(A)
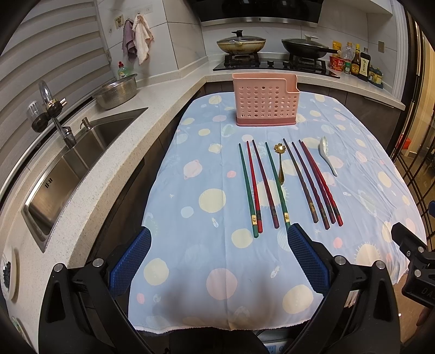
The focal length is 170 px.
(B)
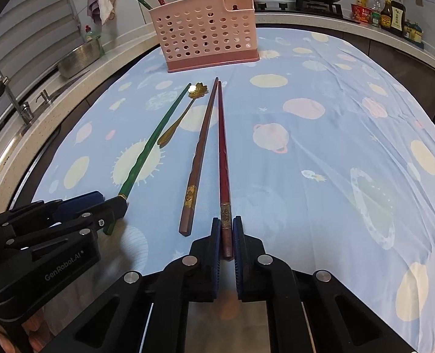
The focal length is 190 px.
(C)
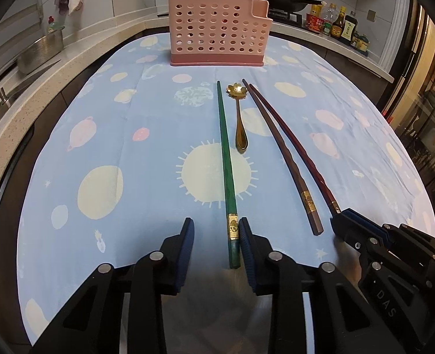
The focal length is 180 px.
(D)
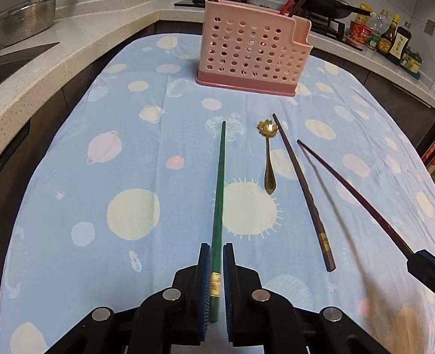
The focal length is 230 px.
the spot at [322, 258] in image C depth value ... 114mm
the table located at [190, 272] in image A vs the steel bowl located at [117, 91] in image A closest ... the table
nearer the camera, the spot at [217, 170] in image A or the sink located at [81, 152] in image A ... the spot at [217, 170] in image A
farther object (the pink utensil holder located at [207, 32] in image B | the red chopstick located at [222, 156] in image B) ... the pink utensil holder
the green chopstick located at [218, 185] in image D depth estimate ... 232mm
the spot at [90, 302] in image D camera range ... 140mm
